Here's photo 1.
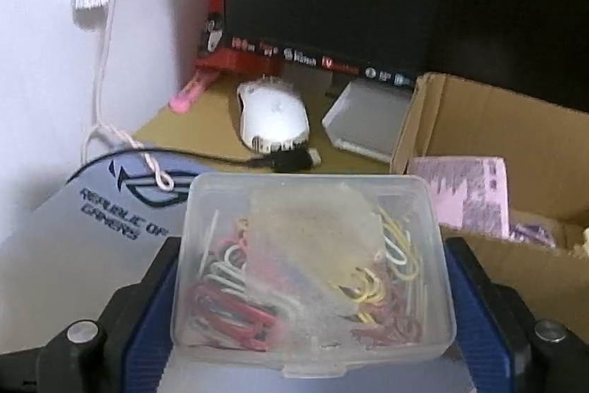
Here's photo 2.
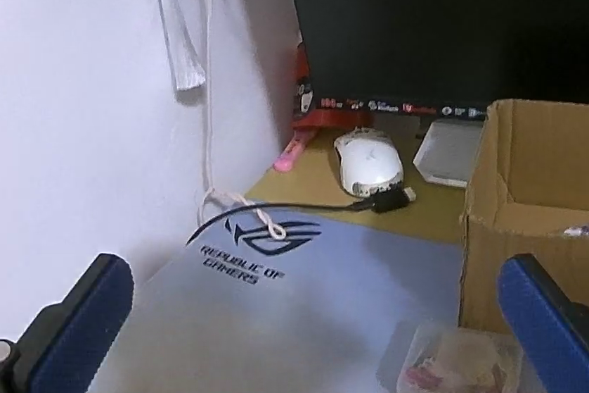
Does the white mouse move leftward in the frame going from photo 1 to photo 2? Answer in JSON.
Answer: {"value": "no"}
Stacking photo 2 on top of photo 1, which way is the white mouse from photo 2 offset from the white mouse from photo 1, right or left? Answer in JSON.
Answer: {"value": "right"}
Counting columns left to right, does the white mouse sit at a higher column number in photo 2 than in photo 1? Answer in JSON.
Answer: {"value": "yes"}
